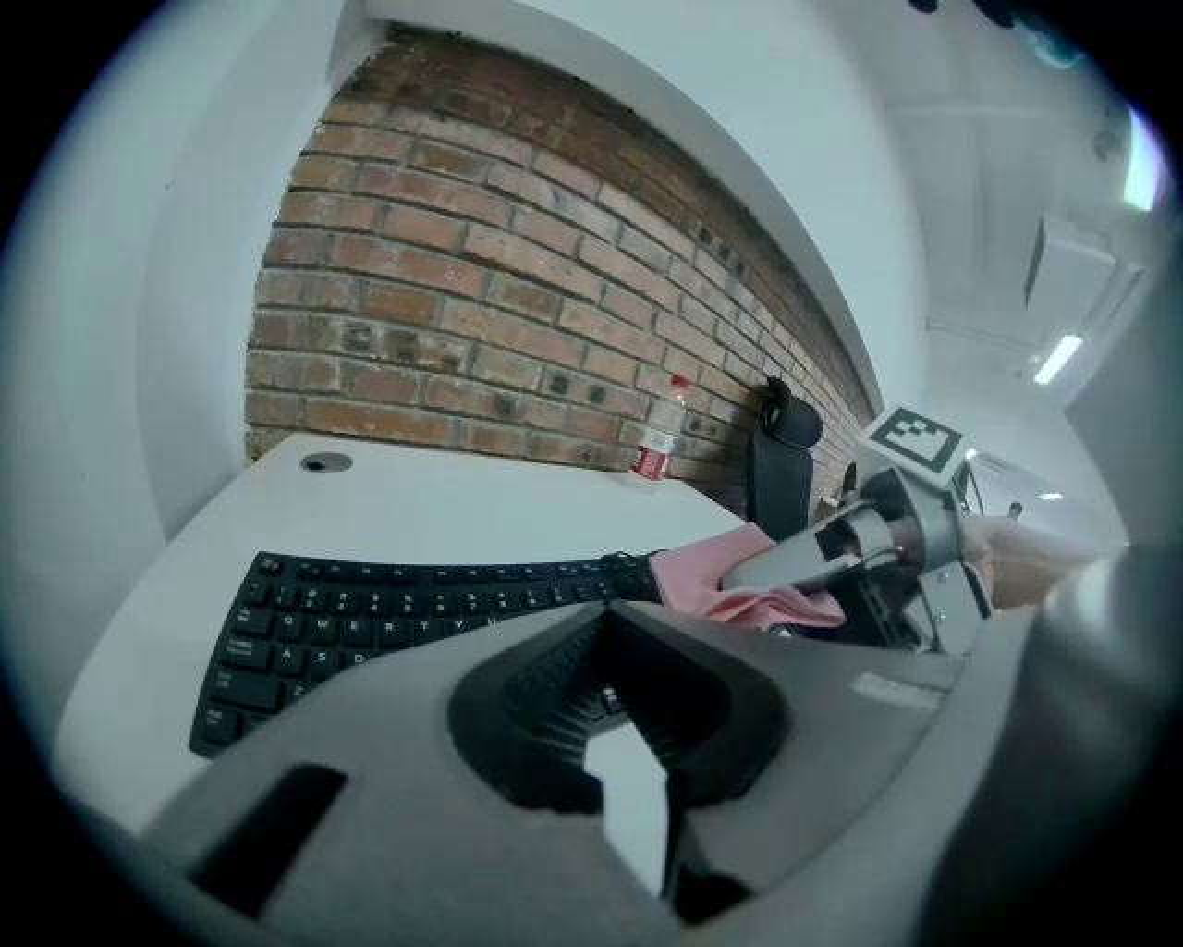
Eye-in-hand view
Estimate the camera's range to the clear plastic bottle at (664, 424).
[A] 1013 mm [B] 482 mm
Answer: B
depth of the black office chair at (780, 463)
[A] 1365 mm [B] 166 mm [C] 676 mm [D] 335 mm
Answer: C
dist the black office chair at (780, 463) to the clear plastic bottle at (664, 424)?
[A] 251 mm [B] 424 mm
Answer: B
